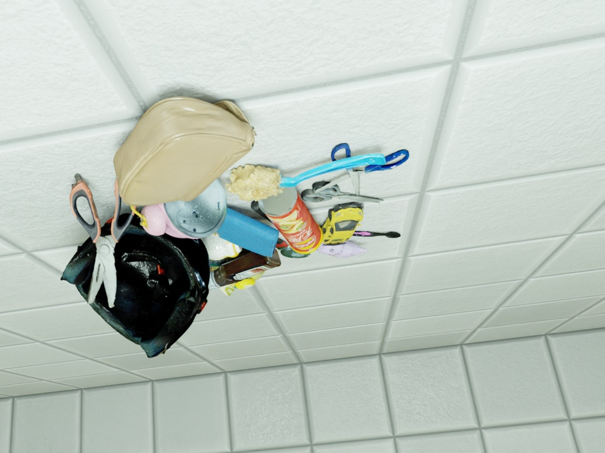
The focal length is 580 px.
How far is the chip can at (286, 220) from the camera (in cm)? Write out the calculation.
Edges: (275, 195), (311, 253)
Physical span across the view ≈ 12.5 cm
Span in pixels = sqrt((311 - 275)^2 + (253 - 195)^2) = 68 px
Depth = focal length * physical span / span in pixels = 580 * 12.5 / 68 = 106.6 cm
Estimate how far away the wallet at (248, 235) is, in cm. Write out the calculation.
Edges: (222, 223), (275, 247)
Physical span across the view ≈ 10.9 cm
Span in pixels = sqrt((275 - 222)^2 + (247 - 223)^2) = 58 px
Depth = focal length * physical span / span in pixels = 580 * 10.9 / 58 = 109.0 cm
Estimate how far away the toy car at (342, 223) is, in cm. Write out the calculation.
Edges: (341, 203), (341, 243)
Physical span across the view ≈ 8.0 cm
Span in pixels = 243 - 203 = 40 px
Depth = focal length * physical span / span in pixels = 580 * 8.0 / 40 = 116.0 cm
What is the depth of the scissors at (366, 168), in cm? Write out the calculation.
Edges: (331, 151), (408, 158)
Physical span across the view ≈ 12.7 cm
Span in pixels = sqrt((408 - 331)^2 + (158 - 151)^2) = 77 px
Depth = focal length * physical span / span in pixels = 580 * 12.7 / 77 = 95.7 cm
